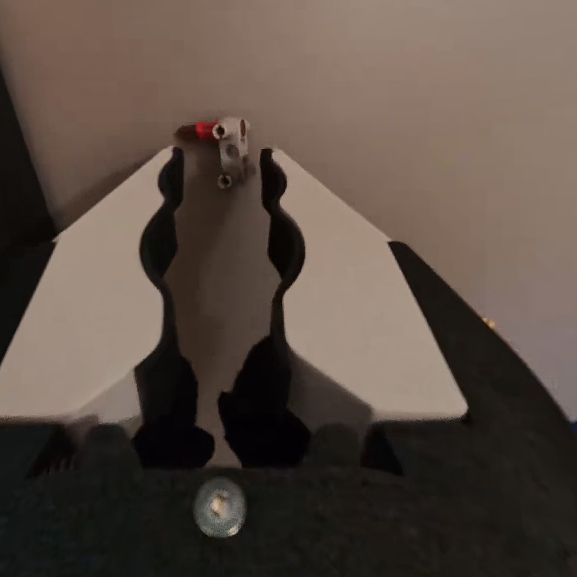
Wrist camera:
The surface at 368,321 is how far from the surface at 547,149, in inches? Answer in a sentence.
Answer:
The distance of the surface at 547,149 from the surface at 368,321 is about 6.4 inches.
The surface at 556,420 is how far from the surface at 478,35, in inches? Answer in a sentence.
Answer:
The distance of the surface at 478,35 from the surface at 556,420 is about 6.0 inches.
The surface at 467,94 is how far from the surface at 334,326, in inches? Answer in a sentence.
Answer:
The distance of the surface at 334,326 from the surface at 467,94 is about 5.6 inches.
Looking at this photo, would you say the surface at 334,326 is nearer to the camera than the surface at 547,149? Answer yes or no.
Answer:
Yes.
Depth reading at the surface at 368,321, in inches? Answer in a sentence.
Answer:
From the viewpoint of this photo, the surface at 368,321 is 3.2 inches away.
Which has the larger depth value, the surface at 556,420 or the surface at 507,144? Answer in a sentence.
Answer:
Checking the surface at 556,420 against the surface at 507,144, the farther from the camera turns out to be the surface at 507,144.
what is distance of the surface at 467,94 to the camera
(in inches) Answer in a sentence.
Answer:
The camera sees the surface at 467,94 at a depth of 6.9 inches.
Estimate the camera's range to the surface at 478,35. (in inches) Answer in a sentence.
Answer:
The camera depth at the surface at 478,35 is 6.5 inches.
